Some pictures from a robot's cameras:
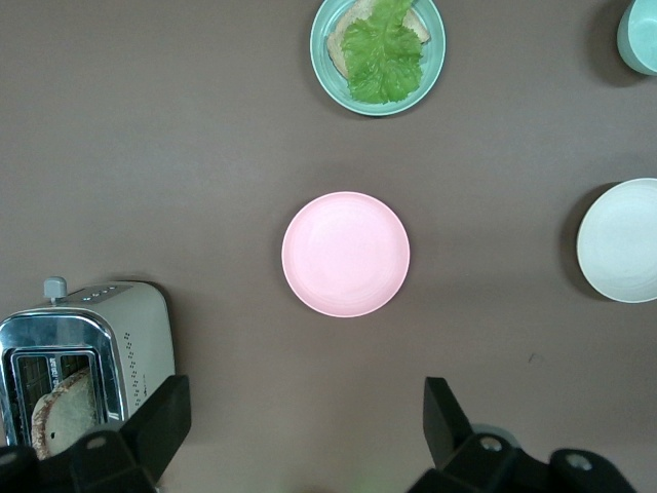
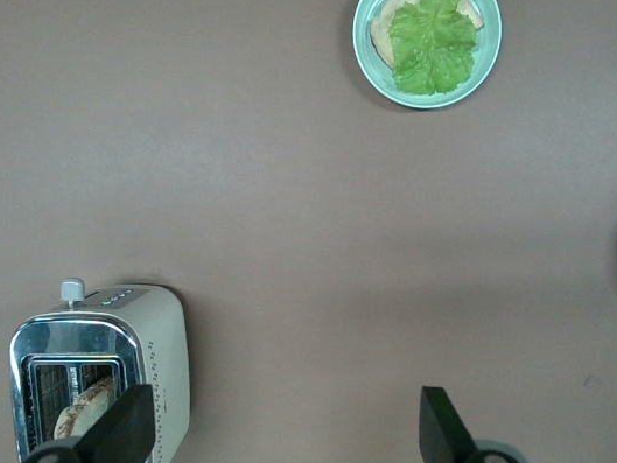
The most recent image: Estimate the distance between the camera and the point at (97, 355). 50.0 cm, roughly.
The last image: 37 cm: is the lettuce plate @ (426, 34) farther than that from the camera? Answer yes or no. Yes
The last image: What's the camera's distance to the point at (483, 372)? Roughly 67.0 cm.
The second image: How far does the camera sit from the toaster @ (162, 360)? 56.8 cm.
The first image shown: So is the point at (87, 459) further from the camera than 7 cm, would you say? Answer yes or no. Yes
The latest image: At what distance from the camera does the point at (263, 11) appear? Depth: 62.6 cm.
